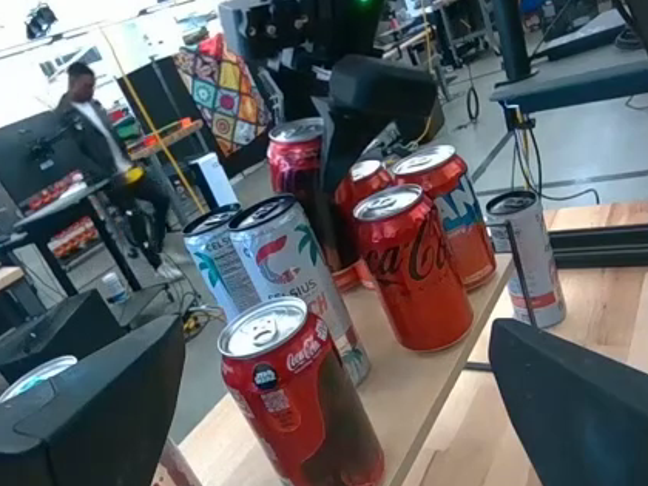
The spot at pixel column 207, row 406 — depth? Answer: Roughly 221 cm from the viewpoint.
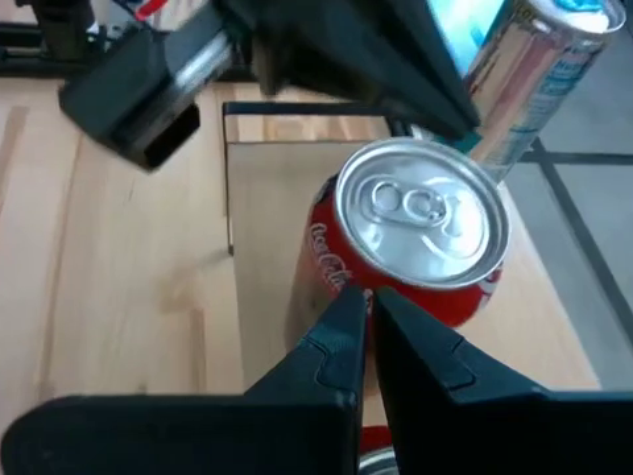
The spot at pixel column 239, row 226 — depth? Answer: Roughly 26 cm from the viewpoint.
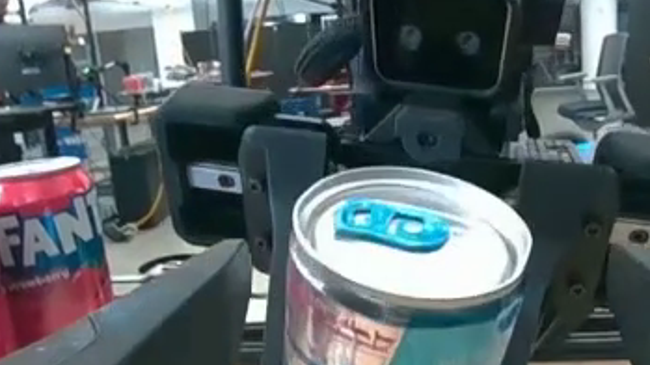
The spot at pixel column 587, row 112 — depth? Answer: Roughly 444 cm from the viewpoint.
